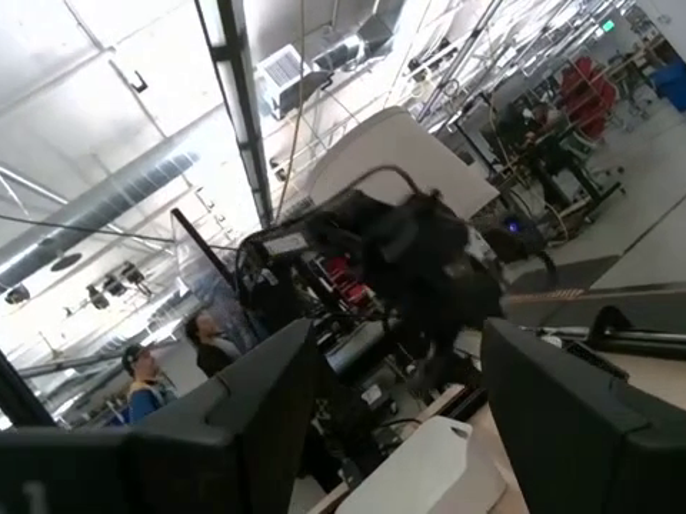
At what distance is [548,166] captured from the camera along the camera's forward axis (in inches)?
175.15

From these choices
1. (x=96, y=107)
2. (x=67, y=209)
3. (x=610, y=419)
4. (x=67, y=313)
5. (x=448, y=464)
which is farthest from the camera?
(x=67, y=313)

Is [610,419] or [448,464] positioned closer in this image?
[610,419]

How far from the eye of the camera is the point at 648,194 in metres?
3.627

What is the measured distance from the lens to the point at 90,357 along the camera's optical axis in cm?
403.9

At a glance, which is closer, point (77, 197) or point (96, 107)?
point (96, 107)

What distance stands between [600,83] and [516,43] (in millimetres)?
916

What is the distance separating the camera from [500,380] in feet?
0.299

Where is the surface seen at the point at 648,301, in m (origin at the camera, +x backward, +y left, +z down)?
(-2.439, -1.653, 0.243)

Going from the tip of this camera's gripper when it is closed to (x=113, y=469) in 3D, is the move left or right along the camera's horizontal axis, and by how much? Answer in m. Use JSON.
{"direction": "left", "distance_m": 0.031}

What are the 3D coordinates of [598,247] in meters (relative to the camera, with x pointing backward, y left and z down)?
(-3.411, -1.920, -0.070)

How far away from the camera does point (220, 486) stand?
2.07 inches

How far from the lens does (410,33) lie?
12.970 feet

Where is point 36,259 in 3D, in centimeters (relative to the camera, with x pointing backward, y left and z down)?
(-337.6, 222.5, 1.5)

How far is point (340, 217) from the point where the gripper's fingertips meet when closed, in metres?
0.400

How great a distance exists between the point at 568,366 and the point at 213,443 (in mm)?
58

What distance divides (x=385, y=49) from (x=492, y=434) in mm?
3825

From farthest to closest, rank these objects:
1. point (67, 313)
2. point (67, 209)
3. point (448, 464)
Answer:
point (67, 313)
point (67, 209)
point (448, 464)

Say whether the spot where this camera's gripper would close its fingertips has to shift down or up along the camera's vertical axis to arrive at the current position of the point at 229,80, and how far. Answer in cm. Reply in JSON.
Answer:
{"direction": "up", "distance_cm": 93.2}

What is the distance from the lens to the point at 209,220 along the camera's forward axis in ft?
13.997

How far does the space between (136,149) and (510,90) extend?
3458mm

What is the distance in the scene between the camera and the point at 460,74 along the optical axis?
447.1 cm

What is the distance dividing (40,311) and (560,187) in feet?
15.844

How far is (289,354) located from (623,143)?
208.55 inches

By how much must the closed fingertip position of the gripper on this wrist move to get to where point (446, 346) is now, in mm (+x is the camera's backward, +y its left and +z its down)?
(-376, -97, 75)

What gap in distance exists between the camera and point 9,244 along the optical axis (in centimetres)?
330.5
